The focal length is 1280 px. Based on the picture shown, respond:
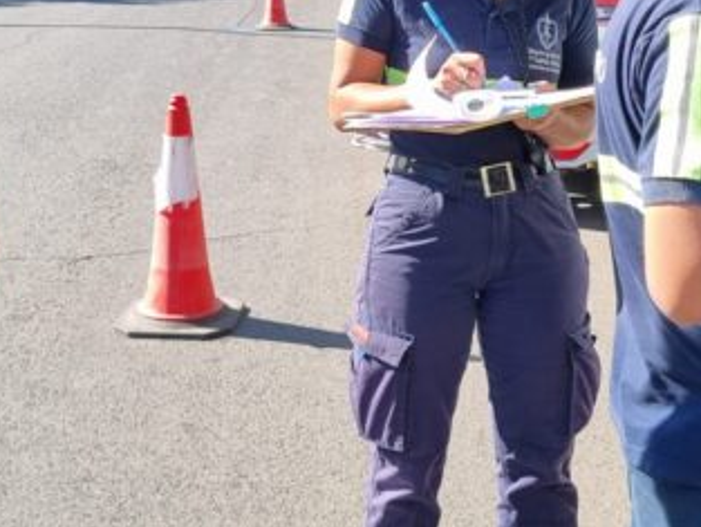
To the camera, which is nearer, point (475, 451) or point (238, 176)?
point (475, 451)

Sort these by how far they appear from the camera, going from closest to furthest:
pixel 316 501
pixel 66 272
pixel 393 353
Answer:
pixel 393 353 → pixel 316 501 → pixel 66 272

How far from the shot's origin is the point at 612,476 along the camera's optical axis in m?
3.82

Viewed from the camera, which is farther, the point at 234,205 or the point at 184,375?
the point at 234,205

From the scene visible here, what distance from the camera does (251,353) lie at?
4834 mm

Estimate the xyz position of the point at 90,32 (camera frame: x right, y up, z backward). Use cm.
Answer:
(-279, 249, -1379)

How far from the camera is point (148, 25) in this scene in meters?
14.5

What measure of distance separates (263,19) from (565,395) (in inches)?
511

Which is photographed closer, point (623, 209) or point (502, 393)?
point (623, 209)

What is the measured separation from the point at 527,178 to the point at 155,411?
6.72 feet

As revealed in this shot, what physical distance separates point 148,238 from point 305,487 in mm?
2696

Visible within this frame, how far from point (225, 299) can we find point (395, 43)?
8.90 feet

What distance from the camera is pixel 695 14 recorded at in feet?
5.00

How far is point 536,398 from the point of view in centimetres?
270

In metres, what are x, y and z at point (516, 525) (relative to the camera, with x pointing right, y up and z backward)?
(0.36, -0.55, -2.77)

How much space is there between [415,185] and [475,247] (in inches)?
7.1

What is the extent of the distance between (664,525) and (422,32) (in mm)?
1284

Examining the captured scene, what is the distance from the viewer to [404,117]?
2.51 m

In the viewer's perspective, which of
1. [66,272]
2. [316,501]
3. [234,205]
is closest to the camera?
[316,501]

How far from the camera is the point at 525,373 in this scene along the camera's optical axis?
2.68m

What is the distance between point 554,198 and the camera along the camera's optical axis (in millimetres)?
2718

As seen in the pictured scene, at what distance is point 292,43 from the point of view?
523 inches

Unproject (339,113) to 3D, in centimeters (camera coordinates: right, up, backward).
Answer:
(-2, 33, -282)
